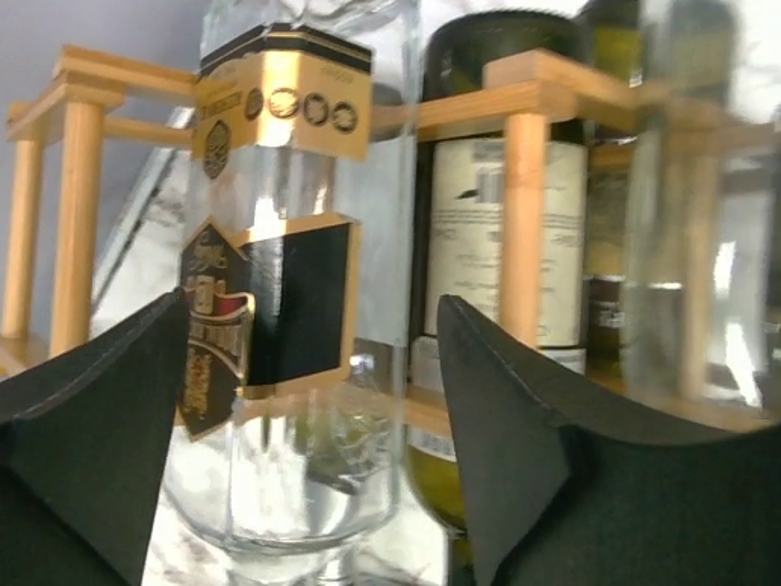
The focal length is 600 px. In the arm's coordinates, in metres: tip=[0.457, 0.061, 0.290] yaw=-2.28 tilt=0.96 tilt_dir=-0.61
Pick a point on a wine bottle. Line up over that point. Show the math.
Wine bottle: at (457, 171)
Where the gripper would land: (331, 303)
Error right in the image ≈ 0.042 m
Error up in the image ≈ 0.049 m
Image right, in the arm's axes = (cos(yaw), sin(yaw)) = (cos(-2.28), sin(-2.28)) = (-0.651, -0.759)
Image up, in the arm's axes = (-sin(yaw), cos(yaw)) = (0.759, -0.651)
Move = error right * image right + error up * image up = 0.042 * (-0.651, -0.759) + 0.049 * (0.759, -0.651) = (0.010, -0.064) m
Goal = tip + move = (0.457, 0.061) + (0.010, -0.064) = (0.467, -0.003) m
Length of the move = sqrt(0.010^2 + (-0.064)^2) = 0.065 m
Already lined up (within 0.02 m)? 0.065 >= 0.02, so no
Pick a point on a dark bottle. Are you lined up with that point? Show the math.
Dark bottle: at (609, 17)
Where the gripper would land: (331, 303)
Error right in the image ≈ 0.126 m
Error up in the image ≈ 0.142 m
Image right, in the arm's axes = (cos(yaw), sin(yaw)) = (cos(-2.28), sin(-2.28)) = (-0.651, -0.759)
Image up, in the arm's axes = (-sin(yaw), cos(yaw)) = (0.759, -0.651)
Move = error right * image right + error up * image up = 0.126 * (-0.651, -0.759) + 0.142 * (0.759, -0.651) = (0.026, -0.188) m
Goal = tip + move = (0.457, 0.061) + (0.026, -0.188) = (0.483, -0.127) m
Length of the move = sqrt(0.026^2 + (-0.188)^2) = 0.190 m
Lined up (within 0.02 m)? 0.190 >= 0.02, so no
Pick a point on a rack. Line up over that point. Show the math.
Rack: at (538, 88)
Where the gripper would land: (331, 303)
Error right in the image ≈ 0.062 m
Error up in the image ≈ 0.063 m
Image right, in the arm's axes = (cos(yaw), sin(yaw)) = (cos(-2.28), sin(-2.28)) = (-0.651, -0.759)
Image up, in the arm's axes = (-sin(yaw), cos(yaw)) = (0.759, -0.651)
Move = error right * image right + error up * image up = 0.062 * (-0.651, -0.759) + 0.063 * (0.759, -0.651) = (0.007, -0.088) m
Goal = tip + move = (0.457, 0.061) + (0.007, -0.088) = (0.464, -0.027) m
Length of the move = sqrt(0.007^2 + (-0.088)^2) = 0.088 m
Already lined up (within 0.02 m)? 0.088 >= 0.02, so no
